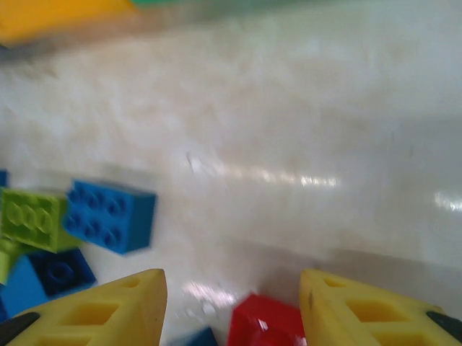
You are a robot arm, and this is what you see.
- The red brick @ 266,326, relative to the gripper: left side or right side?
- Right
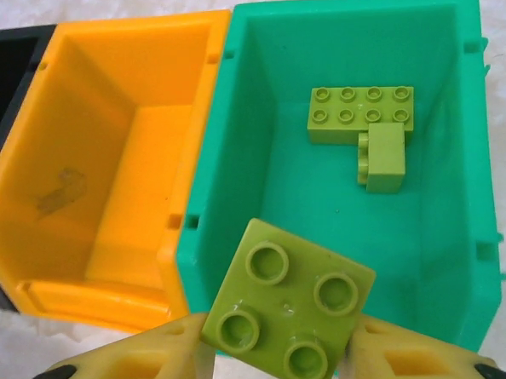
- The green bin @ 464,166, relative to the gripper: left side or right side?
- Right
